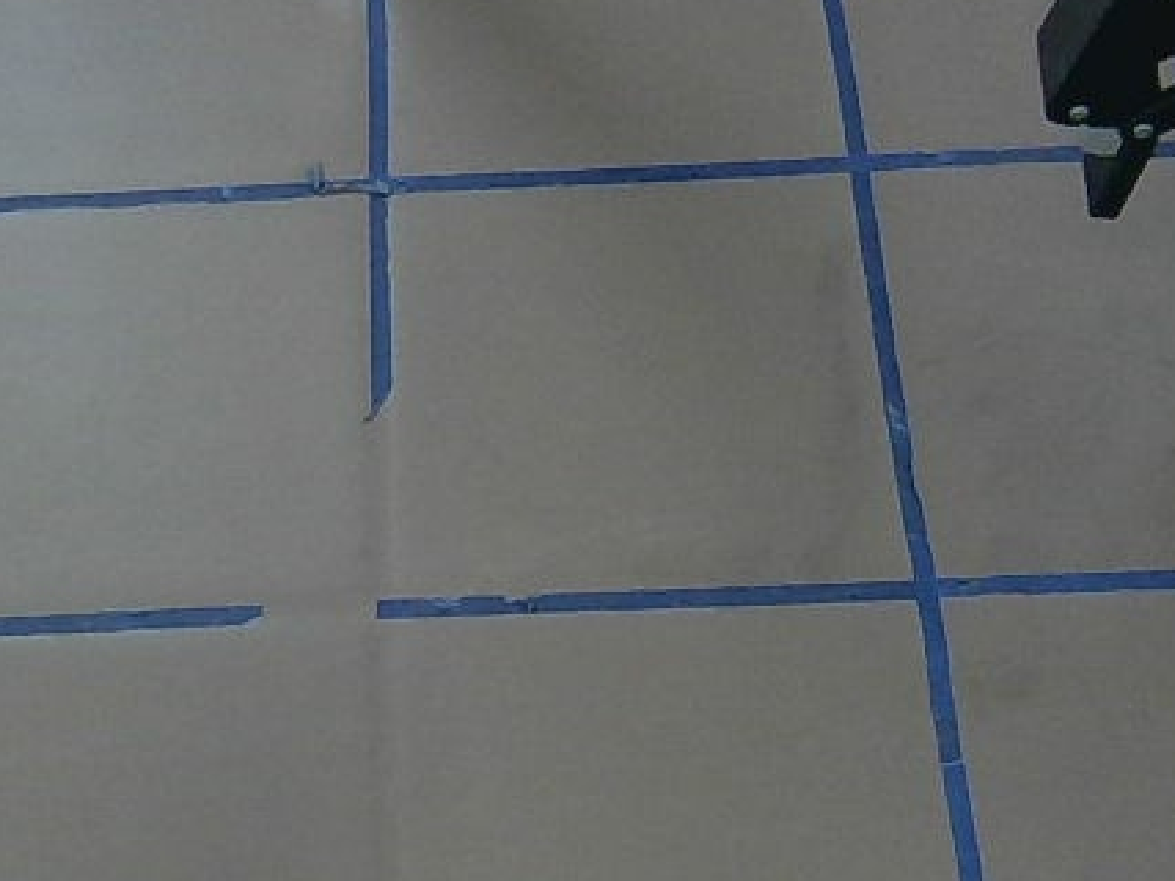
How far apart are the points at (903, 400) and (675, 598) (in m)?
0.154
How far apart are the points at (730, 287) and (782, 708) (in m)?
0.223
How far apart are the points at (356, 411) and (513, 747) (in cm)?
19.0
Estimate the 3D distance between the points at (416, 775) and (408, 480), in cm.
14.8
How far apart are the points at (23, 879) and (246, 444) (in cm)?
23.4
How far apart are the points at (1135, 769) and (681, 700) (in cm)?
19.6
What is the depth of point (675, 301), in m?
0.943
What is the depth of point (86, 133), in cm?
100.4
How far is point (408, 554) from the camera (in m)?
0.896
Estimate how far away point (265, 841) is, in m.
0.840
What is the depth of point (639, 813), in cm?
83.6
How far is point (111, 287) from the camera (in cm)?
96.4
